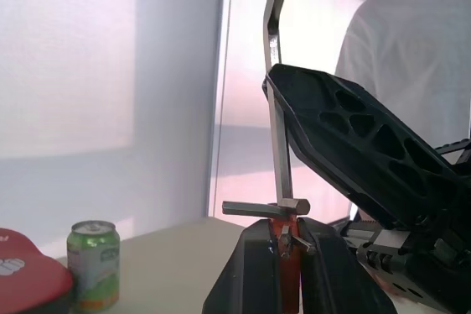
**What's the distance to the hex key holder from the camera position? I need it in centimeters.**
8.6 centimetres

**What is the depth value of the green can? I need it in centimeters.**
43.4 centimetres

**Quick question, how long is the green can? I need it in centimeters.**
12.5 centimetres

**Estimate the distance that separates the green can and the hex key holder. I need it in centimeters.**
41.8 centimetres

